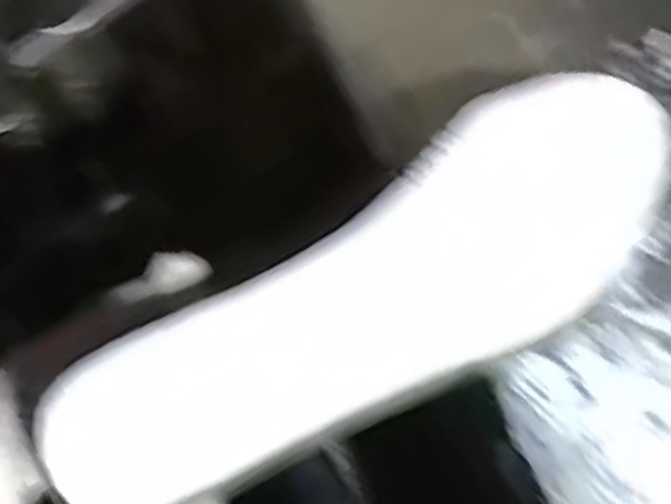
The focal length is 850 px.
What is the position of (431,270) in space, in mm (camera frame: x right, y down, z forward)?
(36, 7, 318)

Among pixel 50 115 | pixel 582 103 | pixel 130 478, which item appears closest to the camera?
pixel 130 478

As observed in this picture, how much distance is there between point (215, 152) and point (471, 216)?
0.752 m

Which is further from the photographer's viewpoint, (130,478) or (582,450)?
(582,450)

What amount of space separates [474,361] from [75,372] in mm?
140

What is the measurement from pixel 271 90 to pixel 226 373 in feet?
2.434

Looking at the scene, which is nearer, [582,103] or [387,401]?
[387,401]

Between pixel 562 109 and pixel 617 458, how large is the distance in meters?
0.145

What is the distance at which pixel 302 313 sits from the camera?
0.306m

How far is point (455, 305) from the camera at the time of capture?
0.317 metres

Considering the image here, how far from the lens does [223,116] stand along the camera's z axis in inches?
39.89

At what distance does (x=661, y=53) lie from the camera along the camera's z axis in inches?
16.93

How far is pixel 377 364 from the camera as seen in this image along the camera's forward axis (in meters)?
0.307

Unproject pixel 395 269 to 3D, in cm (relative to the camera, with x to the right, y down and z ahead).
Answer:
(2.2, 0.6, 31.4)

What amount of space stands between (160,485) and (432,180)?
0.478 ft

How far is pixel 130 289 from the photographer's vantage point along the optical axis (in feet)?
1.104

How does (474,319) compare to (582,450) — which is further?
(582,450)

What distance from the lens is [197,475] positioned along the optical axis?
0.294 meters

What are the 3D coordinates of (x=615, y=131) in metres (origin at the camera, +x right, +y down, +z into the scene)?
(0.115, -0.049, 0.344)

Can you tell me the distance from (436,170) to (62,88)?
0.568 metres

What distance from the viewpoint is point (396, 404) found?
1.015ft

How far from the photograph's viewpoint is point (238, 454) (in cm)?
29.7

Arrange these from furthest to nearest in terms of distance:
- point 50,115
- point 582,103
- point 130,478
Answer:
point 50,115 → point 582,103 → point 130,478
